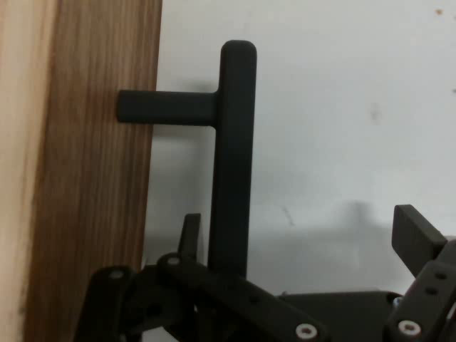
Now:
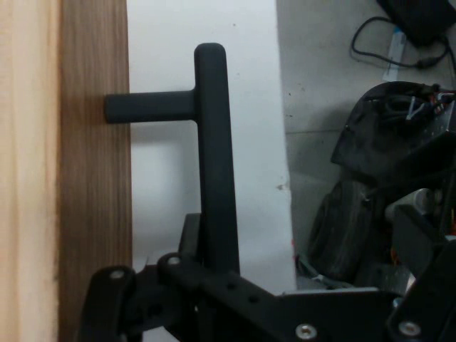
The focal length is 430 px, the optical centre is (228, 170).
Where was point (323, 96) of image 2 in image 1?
out of view
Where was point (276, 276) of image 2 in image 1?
out of view
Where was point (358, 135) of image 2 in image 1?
out of view
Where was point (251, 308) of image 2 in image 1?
on the gripper
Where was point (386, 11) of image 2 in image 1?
out of view
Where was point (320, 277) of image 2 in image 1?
out of view
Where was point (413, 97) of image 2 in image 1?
out of view
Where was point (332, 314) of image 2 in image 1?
on the gripper
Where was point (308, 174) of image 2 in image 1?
out of view
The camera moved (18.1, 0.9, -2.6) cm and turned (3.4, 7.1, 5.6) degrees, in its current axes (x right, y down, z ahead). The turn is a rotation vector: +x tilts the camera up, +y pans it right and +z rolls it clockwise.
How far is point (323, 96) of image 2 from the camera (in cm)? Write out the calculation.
In image 1: out of view, so can't triangulate
Estimated depth ≈ 82.8 cm
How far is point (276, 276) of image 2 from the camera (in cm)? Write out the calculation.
In image 1: out of view, so can't triangulate
Estimated depth ≈ 24.1 cm
